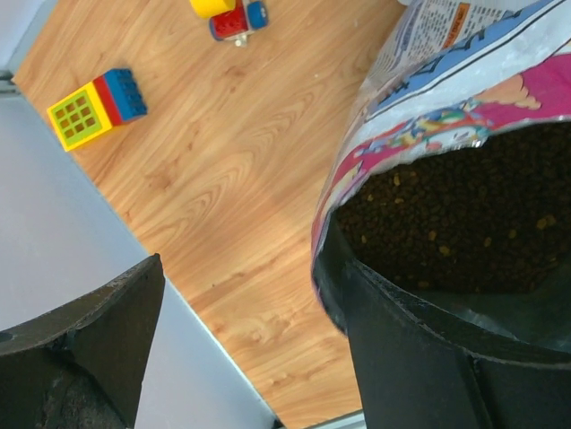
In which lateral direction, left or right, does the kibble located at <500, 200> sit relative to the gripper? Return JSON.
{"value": "right"}
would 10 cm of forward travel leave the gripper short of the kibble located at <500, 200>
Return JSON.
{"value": true}
